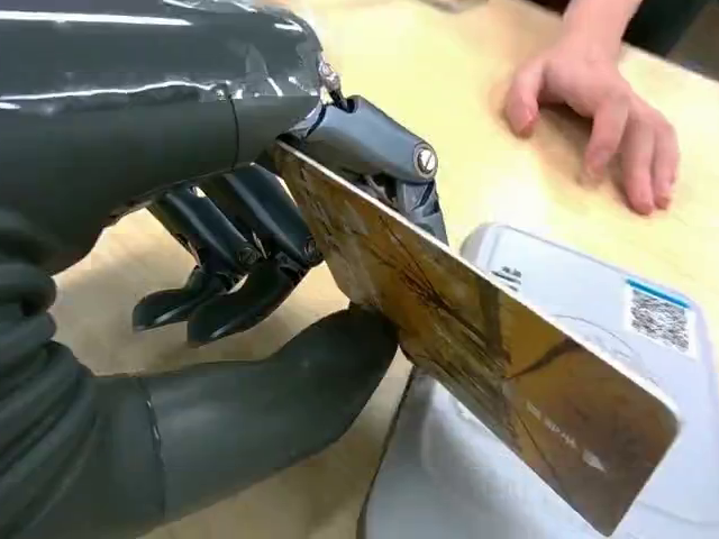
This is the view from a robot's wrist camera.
Is a QR sticker in the frame? (Y/N)
Answer: Y
please estimate depth for the surface at (580, 48)
Answer: 0.319 m
